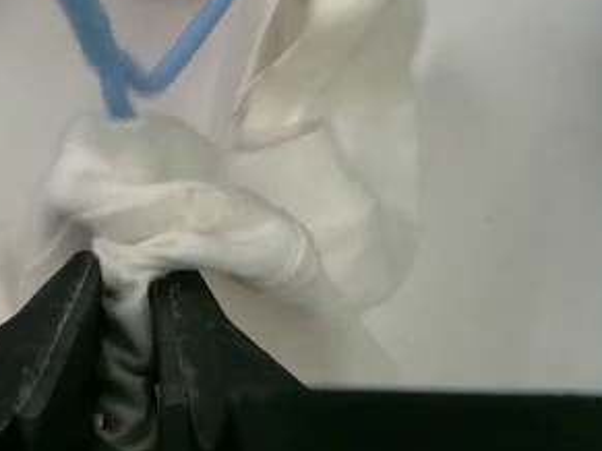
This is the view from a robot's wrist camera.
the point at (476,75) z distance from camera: 572 mm
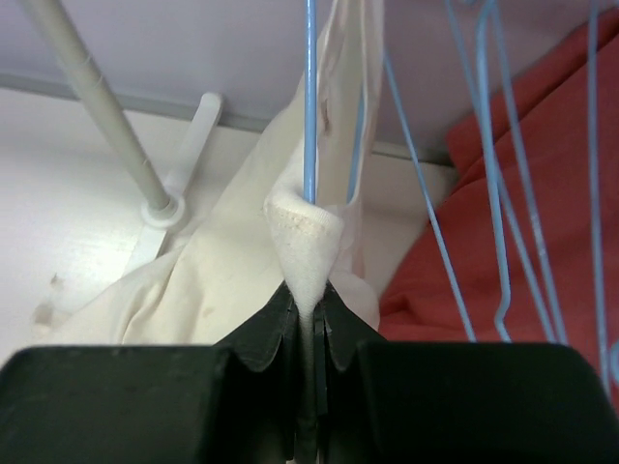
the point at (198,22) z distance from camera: 432 mm
